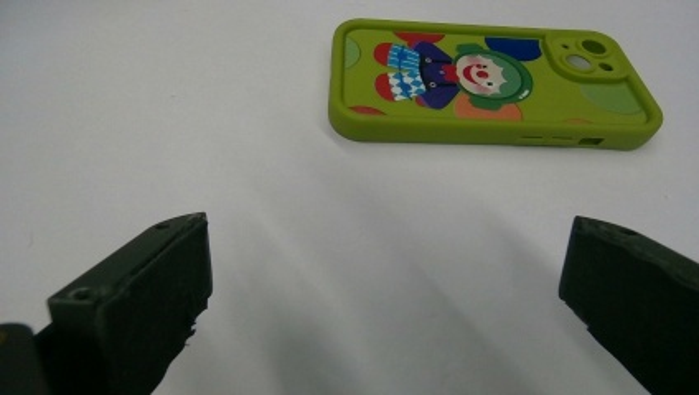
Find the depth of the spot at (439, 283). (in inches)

5.1 in.

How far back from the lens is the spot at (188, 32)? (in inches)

8.0 in.

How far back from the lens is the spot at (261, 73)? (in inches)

7.3 in.

